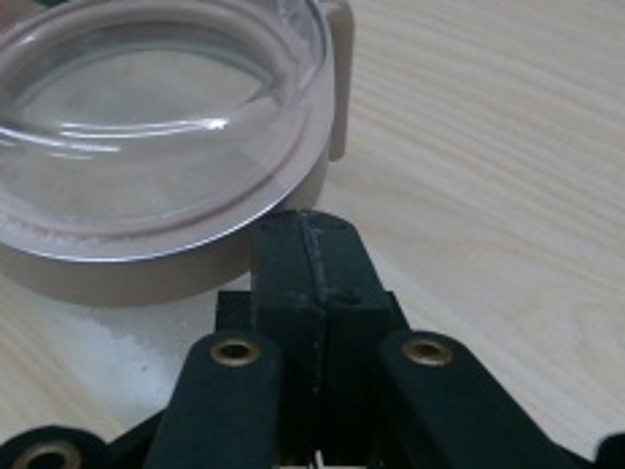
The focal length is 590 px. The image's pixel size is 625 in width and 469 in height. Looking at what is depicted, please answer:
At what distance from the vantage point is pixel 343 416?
0.080 meters

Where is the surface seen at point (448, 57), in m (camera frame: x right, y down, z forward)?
(0.062, -0.081, 0.275)

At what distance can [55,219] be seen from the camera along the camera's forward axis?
10.2 cm

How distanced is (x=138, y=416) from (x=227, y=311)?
9.7 cm

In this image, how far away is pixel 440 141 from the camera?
0.242m

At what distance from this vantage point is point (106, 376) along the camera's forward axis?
174mm

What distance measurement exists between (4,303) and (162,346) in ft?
0.189

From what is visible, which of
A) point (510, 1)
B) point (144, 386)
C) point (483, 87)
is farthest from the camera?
point (510, 1)

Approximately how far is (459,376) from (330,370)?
1.7 centimetres

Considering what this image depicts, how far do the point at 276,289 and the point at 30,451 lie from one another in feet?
0.122

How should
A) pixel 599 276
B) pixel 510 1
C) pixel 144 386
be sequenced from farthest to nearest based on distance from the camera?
pixel 510 1, pixel 599 276, pixel 144 386

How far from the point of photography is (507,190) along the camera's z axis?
229 mm

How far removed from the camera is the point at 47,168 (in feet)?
0.340

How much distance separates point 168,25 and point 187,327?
94mm

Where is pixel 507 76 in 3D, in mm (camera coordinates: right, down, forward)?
(86, -70, 269)

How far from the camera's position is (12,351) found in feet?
0.580

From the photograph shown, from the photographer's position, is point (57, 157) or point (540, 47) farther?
point (540, 47)

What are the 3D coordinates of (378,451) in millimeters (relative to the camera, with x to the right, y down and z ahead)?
(8, 28, 77)

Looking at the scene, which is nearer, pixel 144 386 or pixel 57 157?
pixel 57 157

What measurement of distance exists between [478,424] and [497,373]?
0.131 meters

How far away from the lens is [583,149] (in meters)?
0.244

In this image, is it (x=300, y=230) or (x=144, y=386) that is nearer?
(x=300, y=230)

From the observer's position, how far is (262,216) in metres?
0.109
